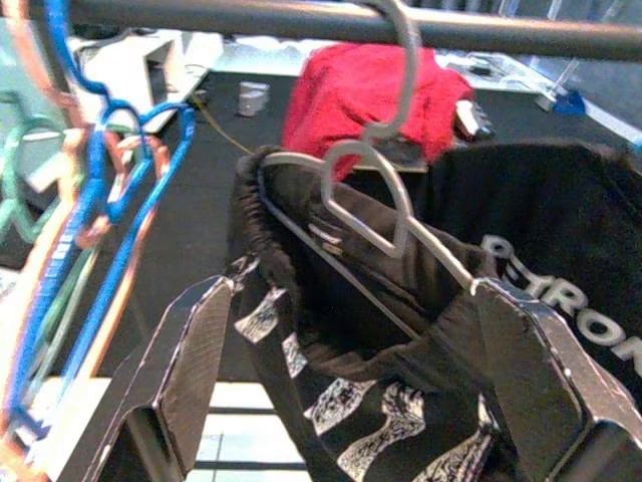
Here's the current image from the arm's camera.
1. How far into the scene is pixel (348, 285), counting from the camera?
0.301 metres from the camera.
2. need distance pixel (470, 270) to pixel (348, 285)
The distance is about 0.100 metres.
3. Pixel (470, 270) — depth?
It's 0.225 metres away.
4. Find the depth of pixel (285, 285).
0.332 metres from the camera.
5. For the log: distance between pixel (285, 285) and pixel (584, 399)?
~0.275 metres
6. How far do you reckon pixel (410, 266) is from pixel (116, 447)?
Looks like 0.211 metres.
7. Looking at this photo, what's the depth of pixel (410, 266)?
The camera is 0.254 metres from pixel (410, 266).
